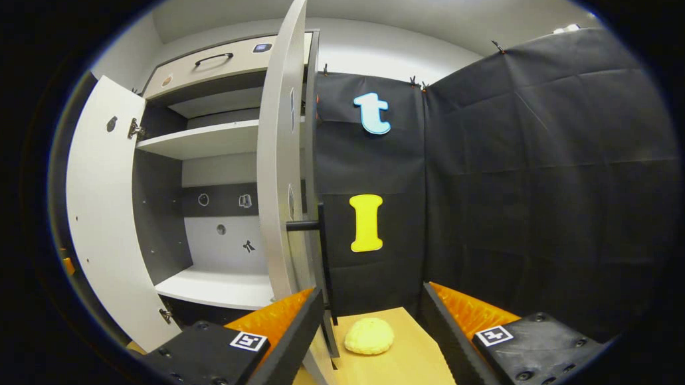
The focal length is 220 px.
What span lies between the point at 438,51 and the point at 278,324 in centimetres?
213.6

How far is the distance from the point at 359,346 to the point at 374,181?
0.89 metres

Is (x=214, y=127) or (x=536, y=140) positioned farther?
(x=536, y=140)

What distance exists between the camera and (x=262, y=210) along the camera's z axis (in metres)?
0.15

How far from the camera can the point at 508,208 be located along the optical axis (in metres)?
0.64

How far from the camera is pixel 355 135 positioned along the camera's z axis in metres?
1.13

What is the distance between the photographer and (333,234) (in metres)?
1.07

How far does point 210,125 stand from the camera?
2.057ft

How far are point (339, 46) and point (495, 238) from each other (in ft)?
5.54

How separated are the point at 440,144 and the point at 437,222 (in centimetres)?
48.3

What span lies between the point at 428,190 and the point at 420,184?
63 mm

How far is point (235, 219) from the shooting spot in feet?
2.02

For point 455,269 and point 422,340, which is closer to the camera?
point 422,340

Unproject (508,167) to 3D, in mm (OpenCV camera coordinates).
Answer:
(647, -114, 643)

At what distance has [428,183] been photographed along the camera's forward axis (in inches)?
44.19

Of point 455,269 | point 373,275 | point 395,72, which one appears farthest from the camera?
point 395,72

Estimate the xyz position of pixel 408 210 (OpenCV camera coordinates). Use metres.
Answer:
(0.363, 0.110, 1.119)

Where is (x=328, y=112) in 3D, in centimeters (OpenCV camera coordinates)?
(-8.8, -51.0, 112.1)

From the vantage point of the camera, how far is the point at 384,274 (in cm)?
108.2

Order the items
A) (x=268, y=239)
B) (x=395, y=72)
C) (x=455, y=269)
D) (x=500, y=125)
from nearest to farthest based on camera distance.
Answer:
(x=268, y=239) → (x=500, y=125) → (x=455, y=269) → (x=395, y=72)

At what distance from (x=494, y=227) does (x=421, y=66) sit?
141.7 centimetres

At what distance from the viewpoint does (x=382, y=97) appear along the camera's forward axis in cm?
117.4

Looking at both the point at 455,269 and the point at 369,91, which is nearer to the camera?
the point at 455,269
